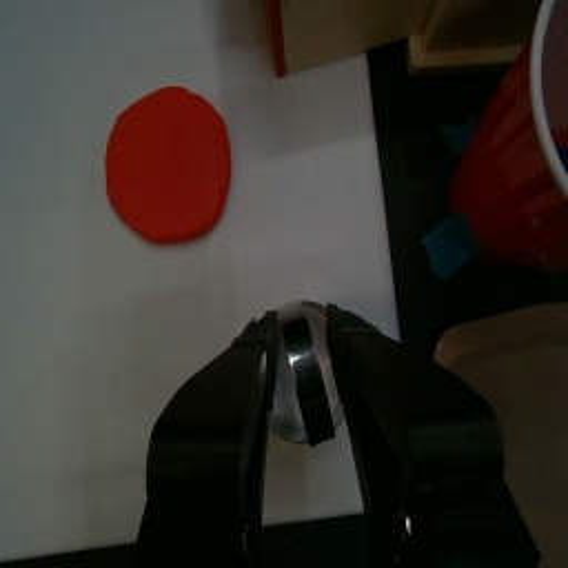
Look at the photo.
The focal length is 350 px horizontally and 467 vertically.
The spot at pixel x=240, y=318 appears at a camera distance of 21 centimetres.
The spot at pixel x=58, y=207 appears at a camera distance of 22 centimetres.
The spot at pixel x=56, y=449 appears at a camera distance of 20 centimetres.
